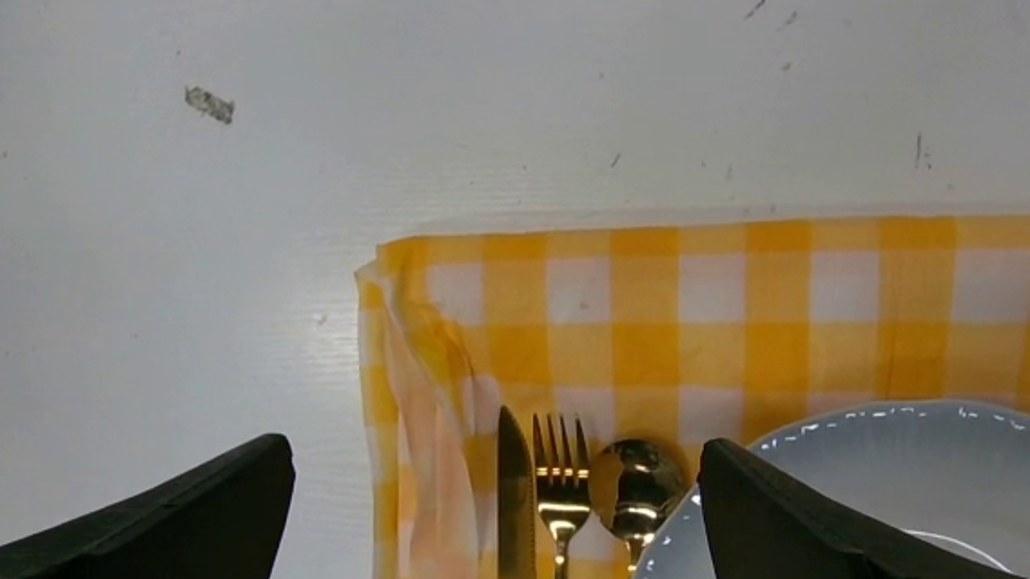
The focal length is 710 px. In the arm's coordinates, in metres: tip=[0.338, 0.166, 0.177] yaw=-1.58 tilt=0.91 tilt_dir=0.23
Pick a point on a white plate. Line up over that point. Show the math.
White plate: pixel (981, 480)
Going straight down, the gripper lands at: (610, 411)
Gap right in the picture: about 0.128 m
Gap up in the picture: about -0.020 m
Picture right, in the arm's axes = (cos(yaw), sin(yaw)) = (cos(-1.58), sin(-1.58)) = (-0.009, -1.000)
Picture up, in the arm's axes = (-sin(yaw), cos(yaw)) = (1.000, -0.009)
Move = gap right * picture right + gap up * picture up = 0.128 * (-0.009, -1.000) + (-0.020) * (1.000, -0.009) = (-0.021, -0.128) m
Goal = tip + move = (0.338, 0.166) + (-0.021, -0.128) = (0.317, 0.038) m
Distance to move = sqrt((-0.021)^2 + (-0.128)^2) = 0.130 m
Lined up before the move (within 0.02 m)? 0.130 >= 0.02, so no
